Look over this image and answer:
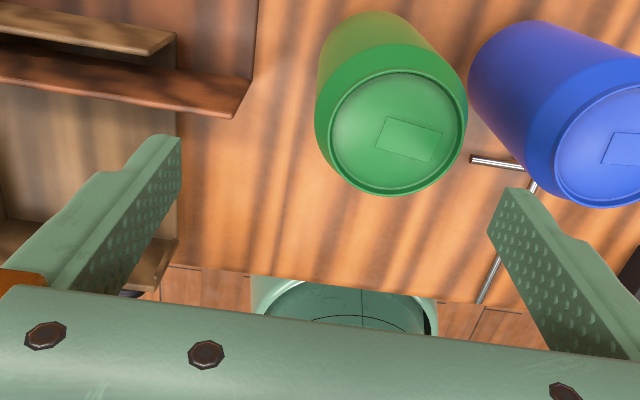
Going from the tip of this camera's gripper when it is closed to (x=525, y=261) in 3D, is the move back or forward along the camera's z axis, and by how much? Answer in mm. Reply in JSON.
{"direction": "back", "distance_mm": 22}

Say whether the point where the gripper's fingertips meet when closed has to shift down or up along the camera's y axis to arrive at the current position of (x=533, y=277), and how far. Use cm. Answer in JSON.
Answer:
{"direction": "down", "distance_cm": 2.7}

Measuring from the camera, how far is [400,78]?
0.538 feet

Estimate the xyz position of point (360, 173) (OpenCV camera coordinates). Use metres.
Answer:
(0.017, -0.011, 0.185)

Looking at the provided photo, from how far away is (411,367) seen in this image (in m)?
0.061

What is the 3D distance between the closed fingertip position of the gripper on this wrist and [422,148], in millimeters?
45

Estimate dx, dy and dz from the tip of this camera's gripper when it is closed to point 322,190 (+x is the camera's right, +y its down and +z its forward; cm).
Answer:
(-0.6, -0.3, 17.4)

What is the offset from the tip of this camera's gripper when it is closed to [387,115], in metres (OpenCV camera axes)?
(0.019, -0.029, 0.019)

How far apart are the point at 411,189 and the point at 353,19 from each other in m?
0.110

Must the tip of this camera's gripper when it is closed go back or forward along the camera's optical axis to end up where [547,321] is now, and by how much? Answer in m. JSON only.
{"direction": "back", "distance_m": 0.036}

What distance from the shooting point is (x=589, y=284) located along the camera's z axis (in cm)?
10.8

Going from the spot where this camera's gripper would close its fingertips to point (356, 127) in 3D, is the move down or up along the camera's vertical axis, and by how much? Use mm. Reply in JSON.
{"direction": "up", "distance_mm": 24}

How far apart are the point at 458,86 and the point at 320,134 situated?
5.9 centimetres

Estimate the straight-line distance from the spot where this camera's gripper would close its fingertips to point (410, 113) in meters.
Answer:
0.045

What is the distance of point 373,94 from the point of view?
0.549ft

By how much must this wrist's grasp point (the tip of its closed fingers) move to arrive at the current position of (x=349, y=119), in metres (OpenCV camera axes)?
(0.004, -0.027, 0.020)

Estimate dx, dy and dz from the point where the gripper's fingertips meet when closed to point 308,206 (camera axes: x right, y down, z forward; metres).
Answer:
(-0.017, 0.010, 0.181)

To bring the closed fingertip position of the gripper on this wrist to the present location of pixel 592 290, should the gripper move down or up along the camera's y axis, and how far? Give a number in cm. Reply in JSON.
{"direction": "down", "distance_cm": 2.7}

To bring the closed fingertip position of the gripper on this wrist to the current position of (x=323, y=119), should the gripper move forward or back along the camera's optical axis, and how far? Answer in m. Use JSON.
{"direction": "forward", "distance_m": 0.026}

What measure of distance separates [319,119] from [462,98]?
0.191ft
